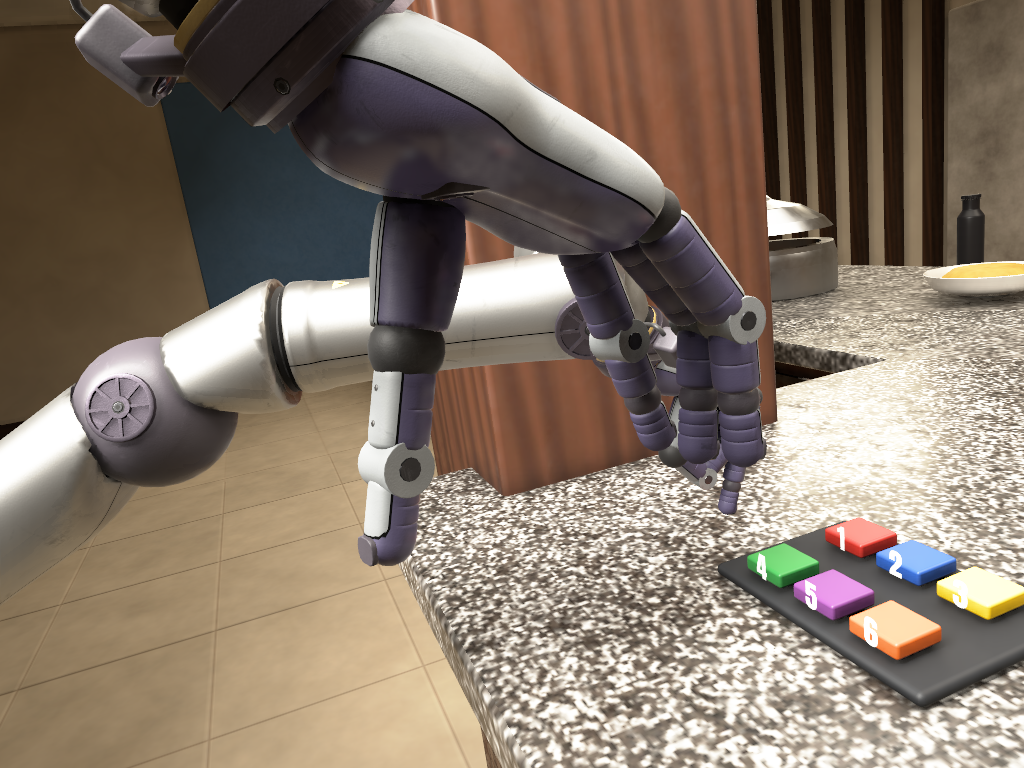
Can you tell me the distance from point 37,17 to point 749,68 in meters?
6.317

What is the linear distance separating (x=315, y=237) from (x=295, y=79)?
665.8 cm

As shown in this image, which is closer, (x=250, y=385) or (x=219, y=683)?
(x=250, y=385)

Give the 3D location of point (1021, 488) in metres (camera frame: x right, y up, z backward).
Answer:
(0.543, -0.111, -0.750)

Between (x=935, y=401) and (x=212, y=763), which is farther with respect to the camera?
(x=212, y=763)

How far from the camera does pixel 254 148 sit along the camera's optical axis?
6.153m

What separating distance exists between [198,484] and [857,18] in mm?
5363

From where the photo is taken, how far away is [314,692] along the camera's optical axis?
2039 millimetres

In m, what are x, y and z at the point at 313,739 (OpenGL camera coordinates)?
(-0.520, -0.932, -1.847)

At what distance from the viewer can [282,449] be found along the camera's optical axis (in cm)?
454.3

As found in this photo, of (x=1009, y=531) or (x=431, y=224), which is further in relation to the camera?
(x=1009, y=531)

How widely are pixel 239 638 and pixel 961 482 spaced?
2.267 m

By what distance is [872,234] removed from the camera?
529.8 cm

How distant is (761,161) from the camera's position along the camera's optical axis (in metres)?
0.973

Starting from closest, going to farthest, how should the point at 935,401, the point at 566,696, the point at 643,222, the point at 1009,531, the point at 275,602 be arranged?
1. the point at 643,222
2. the point at 566,696
3. the point at 1009,531
4. the point at 935,401
5. the point at 275,602

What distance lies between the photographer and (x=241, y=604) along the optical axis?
2610mm

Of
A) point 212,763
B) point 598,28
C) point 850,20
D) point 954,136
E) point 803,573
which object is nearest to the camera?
point 803,573

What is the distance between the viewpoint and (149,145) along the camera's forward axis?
231.69 inches

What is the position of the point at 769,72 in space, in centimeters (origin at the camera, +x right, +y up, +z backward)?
(213.7, 258.6, -584.7)

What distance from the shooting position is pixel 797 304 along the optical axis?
206.3 cm

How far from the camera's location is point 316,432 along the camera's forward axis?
4.837 m

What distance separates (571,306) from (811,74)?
607.9 centimetres

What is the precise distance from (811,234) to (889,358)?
498.0cm
